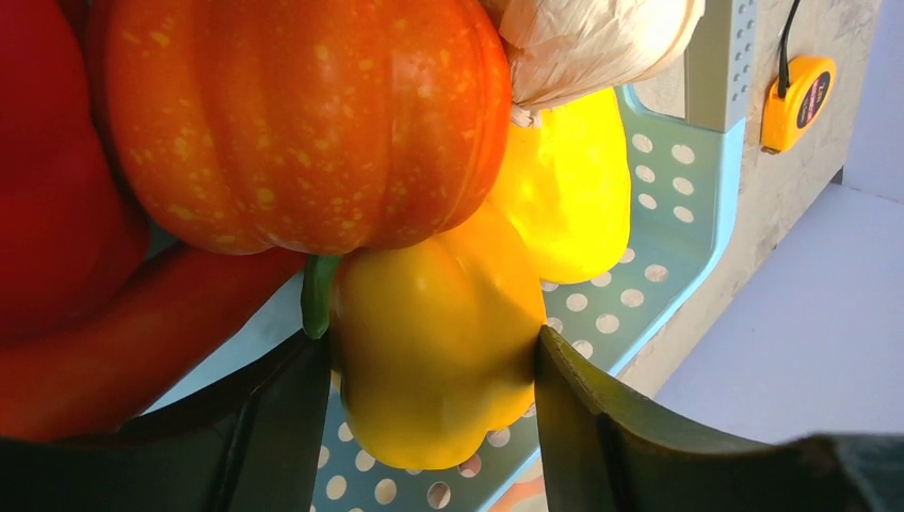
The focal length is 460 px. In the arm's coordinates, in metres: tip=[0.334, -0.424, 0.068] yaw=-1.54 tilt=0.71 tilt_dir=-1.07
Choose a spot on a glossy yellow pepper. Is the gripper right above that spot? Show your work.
Glossy yellow pepper: pixel (437, 312)
Spot straight below the gripper: (435, 334)
Error right in the picture ~ -0.013 m
Error up in the picture ~ 0.026 m
Picture right, in the arm's axes = (cos(yaw), sin(yaw)) = (cos(-1.54), sin(-1.54)) = (0.031, -1.000)
Picture up, in the arm's axes = (-sin(yaw), cos(yaw)) = (1.000, 0.031)
Move = error right * picture right + error up * picture up = -0.013 * (0.031, -1.000) + 0.026 * (1.000, 0.031) = (0.026, 0.014) m
Target = tip + move = (0.334, -0.424) + (0.026, 0.014) = (0.360, -0.410) m
Length of the move = sqrt(0.026**2 + 0.014**2) = 0.030 m
Lined up (within 0.02 m)? 0.030 >= 0.02, so no
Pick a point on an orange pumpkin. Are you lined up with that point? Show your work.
Orange pumpkin: pixel (306, 116)
Spot straight below the gripper: (435, 334)
Error right in the picture ~ -0.041 m
Error up in the picture ~ 0.080 m
Picture right, in the arm's axes = (cos(yaw), sin(yaw)) = (cos(-1.54), sin(-1.54)) = (0.031, -1.000)
Picture up, in the arm's axes = (-sin(yaw), cos(yaw)) = (1.000, 0.031)
Move = error right * picture right + error up * picture up = -0.041 * (0.031, -1.000) + 0.080 * (1.000, 0.031) = (0.079, 0.043) m
Target = tip + move = (0.334, -0.424) + (0.079, 0.043) = (0.413, -0.381) m
Length of the move = sqrt(0.079**2 + 0.043**2) = 0.090 m
Lined up (within 0.02 m)? 0.090 >= 0.02, so no
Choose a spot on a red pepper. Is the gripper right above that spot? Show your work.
Red pepper: pixel (74, 228)
Spot straight below the gripper: (435, 334)
Error right in the picture ~ -0.073 m
Error up in the picture ~ 0.065 m
Picture right, in the arm's axes = (cos(yaw), sin(yaw)) = (cos(-1.54), sin(-1.54)) = (0.031, -1.000)
Picture up, in the arm's axes = (-sin(yaw), cos(yaw)) = (1.000, 0.031)
Move = error right * picture right + error up * picture up = -0.073 * (0.031, -1.000) + 0.065 * (1.000, 0.031) = (0.063, 0.075) m
Target = tip + move = (0.334, -0.424) + (0.063, 0.075) = (0.397, -0.349) m
Length of the move = sqrt(0.063**2 + 0.075**2) = 0.098 m
Lined up (within 0.02 m)? 0.098 >= 0.02, so no
